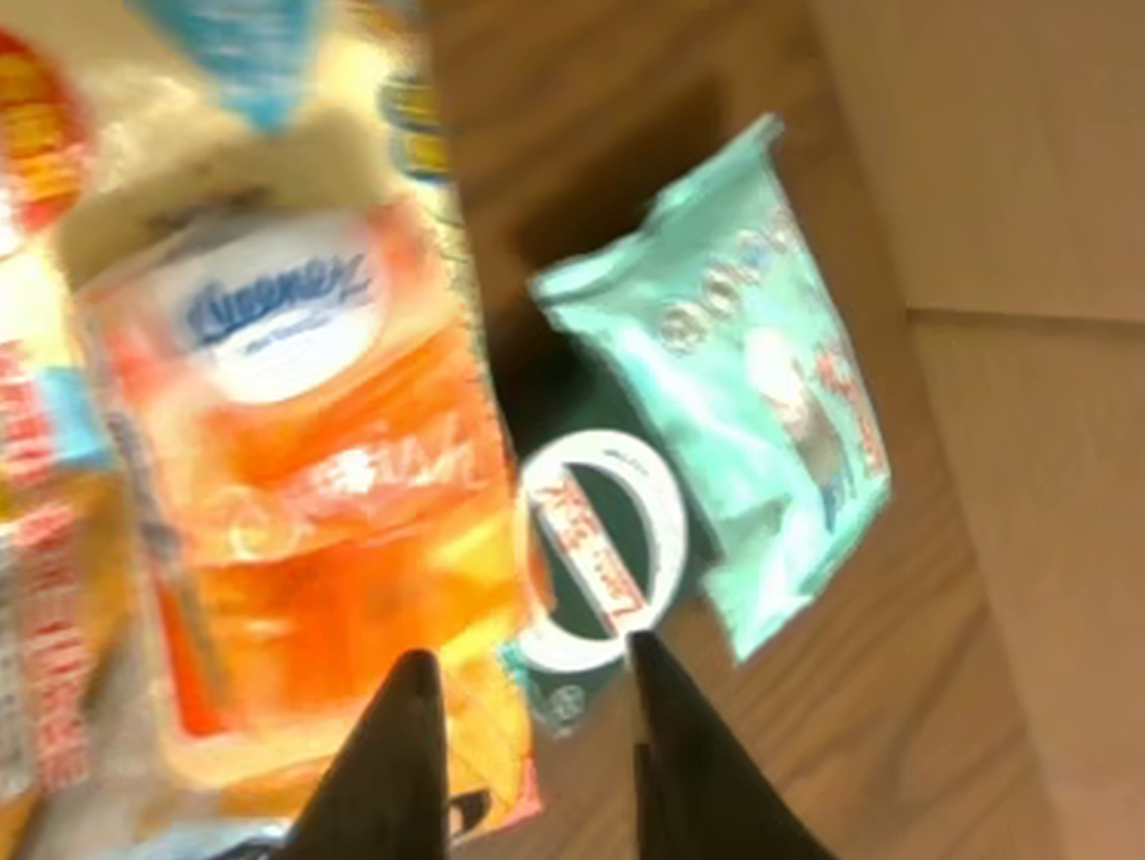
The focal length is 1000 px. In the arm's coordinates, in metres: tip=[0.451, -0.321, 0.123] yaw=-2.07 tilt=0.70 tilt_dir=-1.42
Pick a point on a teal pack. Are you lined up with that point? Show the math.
Teal pack: at (693, 304)
Going straight down, the gripper lands at: (270, 585)
Gap right in the image ~ 0.118 m
Gap up in the image ~ 0.044 m
Image right, in the arm's axes = (cos(yaw), sin(yaw)) = (cos(-2.07), sin(-2.07)) = (-0.479, -0.878)
Image up, in the arm's axes = (-sin(yaw), cos(yaw)) = (0.878, -0.479)
Move = gap right * image right + gap up * image up = 0.118 * (-0.479, -0.878) + 0.044 * (0.878, -0.479) = (-0.018, -0.125) m
Target = tip + move = (0.451, -0.321) + (-0.018, -0.125) = (0.433, -0.446) m
Distance to move = sqrt((-0.018)**2 + (-0.125)**2) = 0.126 m
Lined up (within 0.02 m)? 0.126 >= 0.02, so no
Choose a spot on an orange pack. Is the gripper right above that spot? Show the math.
Orange pack: at (335, 527)
Going straight down, the gripper lands at: (270, 585)
Gap right in the image ~ 0.008 m
Gap up in the image ~ 0.008 m
Image right, in the arm's axes = (cos(yaw), sin(yaw)) = (cos(-2.07), sin(-2.07)) = (-0.479, -0.878)
Image up, in the arm's axes = (-sin(yaw), cos(yaw)) = (0.878, -0.479)
Move = gap right * image right + gap up * image up = 0.008 * (-0.479, -0.878) + 0.008 * (0.878, -0.479) = (0.003, -0.011) m
Target = tip + move = (0.451, -0.321) + (0.003, -0.011) = (0.454, -0.332) m
Distance to move = sqrt(0.003**2 + (-0.011)**2) = 0.011 m
Lined up (within 0.02 m)? 0.011 < 0.02, so yes
